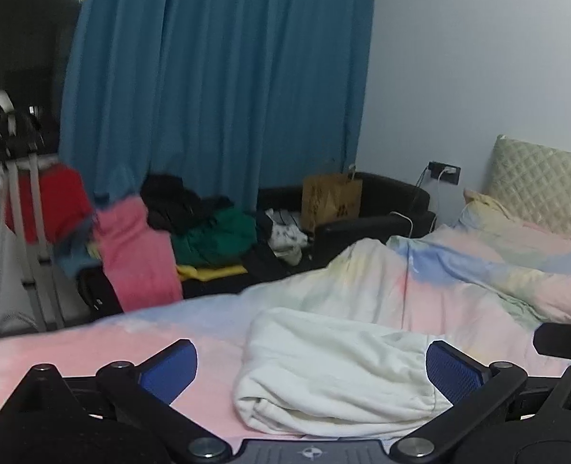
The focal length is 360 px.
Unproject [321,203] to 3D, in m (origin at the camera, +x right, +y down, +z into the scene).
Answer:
(0.192, -0.153, 1.920)

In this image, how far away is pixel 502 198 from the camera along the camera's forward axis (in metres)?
1.28

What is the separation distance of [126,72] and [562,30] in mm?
2010

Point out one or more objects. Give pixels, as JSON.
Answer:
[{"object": "folded white cotton garment", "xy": [332, 379]}, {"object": "pastel tie-dye bed cover", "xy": [70, 355]}]

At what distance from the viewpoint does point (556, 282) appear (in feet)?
2.46

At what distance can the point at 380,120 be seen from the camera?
2.12 m

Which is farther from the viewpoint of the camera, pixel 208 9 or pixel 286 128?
pixel 286 128

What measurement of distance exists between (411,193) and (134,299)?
1.45m

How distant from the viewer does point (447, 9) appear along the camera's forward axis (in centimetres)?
152.7

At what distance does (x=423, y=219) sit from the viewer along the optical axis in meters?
1.81

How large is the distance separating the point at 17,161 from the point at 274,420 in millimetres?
1221

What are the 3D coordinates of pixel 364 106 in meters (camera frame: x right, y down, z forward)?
(0.504, -0.821, 2.227)

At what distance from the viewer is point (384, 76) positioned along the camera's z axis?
204.0 centimetres

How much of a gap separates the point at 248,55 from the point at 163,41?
47.7 centimetres

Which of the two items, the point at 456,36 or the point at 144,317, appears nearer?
the point at 144,317

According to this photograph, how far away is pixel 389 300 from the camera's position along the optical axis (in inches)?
34.24

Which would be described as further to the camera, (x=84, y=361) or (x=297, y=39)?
(x=297, y=39)

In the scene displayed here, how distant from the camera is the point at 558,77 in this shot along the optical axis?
1.11 metres
